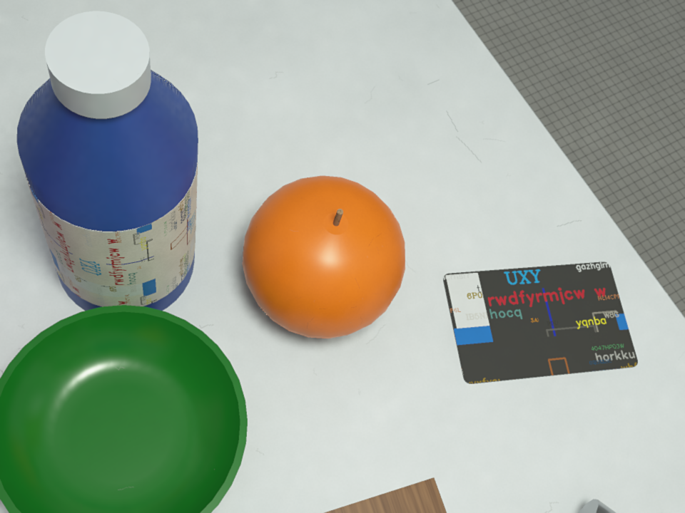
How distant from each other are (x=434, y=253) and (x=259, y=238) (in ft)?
0.34

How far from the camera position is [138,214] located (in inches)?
11.73

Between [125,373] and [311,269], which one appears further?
[125,373]

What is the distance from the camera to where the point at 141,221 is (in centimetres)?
30.3

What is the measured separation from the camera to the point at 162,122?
28.7cm

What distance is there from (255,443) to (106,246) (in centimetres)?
11.0

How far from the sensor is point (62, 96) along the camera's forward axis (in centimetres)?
26.3

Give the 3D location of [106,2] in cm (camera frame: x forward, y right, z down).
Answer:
(45.1, -12.0, -12.9)

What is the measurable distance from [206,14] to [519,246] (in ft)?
0.65

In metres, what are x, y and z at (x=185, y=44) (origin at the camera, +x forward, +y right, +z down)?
(0.449, -0.079, -0.107)

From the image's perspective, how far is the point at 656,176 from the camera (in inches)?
63.15

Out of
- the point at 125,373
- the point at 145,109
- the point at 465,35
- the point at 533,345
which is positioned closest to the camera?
the point at 145,109

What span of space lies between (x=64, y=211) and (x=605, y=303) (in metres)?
0.26

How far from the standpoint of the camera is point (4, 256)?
0.39m

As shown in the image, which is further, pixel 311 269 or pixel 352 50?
pixel 352 50

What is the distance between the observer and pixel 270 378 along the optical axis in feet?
1.26

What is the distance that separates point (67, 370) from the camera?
364mm
